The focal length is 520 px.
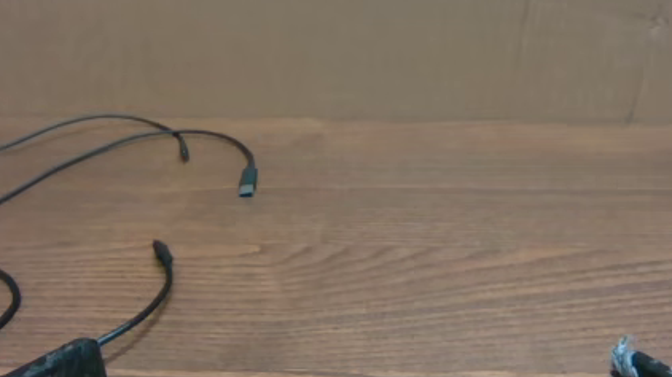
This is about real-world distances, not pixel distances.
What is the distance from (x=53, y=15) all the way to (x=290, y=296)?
446 mm

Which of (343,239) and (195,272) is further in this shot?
(343,239)

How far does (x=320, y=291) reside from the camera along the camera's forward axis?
1.179 feet

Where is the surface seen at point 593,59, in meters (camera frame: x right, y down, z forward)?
(0.289, -0.145, 0.563)

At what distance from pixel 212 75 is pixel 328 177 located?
0.685 feet

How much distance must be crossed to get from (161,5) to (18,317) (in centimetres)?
35.9

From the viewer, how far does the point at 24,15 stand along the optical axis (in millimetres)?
585

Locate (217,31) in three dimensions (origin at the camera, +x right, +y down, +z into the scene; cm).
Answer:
(-13.0, -17.4, 57.8)

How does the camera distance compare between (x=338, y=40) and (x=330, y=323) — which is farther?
(x=338, y=40)

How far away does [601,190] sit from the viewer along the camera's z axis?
18.40 inches

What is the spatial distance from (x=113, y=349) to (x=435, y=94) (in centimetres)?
42.6

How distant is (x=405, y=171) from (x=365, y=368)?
245mm

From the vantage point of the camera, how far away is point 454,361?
0.996 ft

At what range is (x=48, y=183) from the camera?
0.503 meters

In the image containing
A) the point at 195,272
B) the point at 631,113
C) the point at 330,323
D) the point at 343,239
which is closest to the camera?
the point at 330,323

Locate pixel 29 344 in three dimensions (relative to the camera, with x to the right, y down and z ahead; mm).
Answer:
(-188, 96, 327)

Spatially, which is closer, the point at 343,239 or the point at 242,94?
the point at 343,239

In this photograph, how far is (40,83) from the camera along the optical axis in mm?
624

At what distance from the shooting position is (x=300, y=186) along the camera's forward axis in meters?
0.485

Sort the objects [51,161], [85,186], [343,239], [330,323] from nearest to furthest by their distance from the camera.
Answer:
[330,323] → [343,239] → [85,186] → [51,161]

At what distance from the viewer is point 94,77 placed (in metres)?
0.615

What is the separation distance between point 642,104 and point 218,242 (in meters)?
0.501

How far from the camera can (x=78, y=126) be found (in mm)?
616
